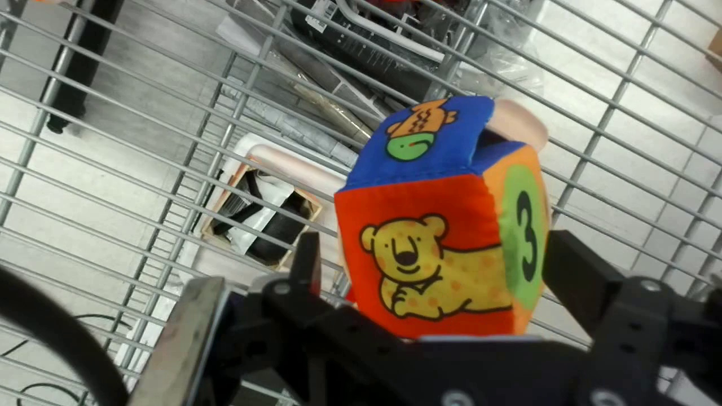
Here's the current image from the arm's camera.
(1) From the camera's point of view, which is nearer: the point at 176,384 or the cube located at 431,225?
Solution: point at 176,384
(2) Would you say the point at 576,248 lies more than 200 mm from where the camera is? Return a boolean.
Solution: False
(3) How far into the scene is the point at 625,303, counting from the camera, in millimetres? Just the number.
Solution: 103
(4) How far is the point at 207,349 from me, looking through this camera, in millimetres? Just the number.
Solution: 94
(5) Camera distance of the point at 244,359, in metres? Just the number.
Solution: 0.112
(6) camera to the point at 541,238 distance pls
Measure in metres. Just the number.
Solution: 0.201
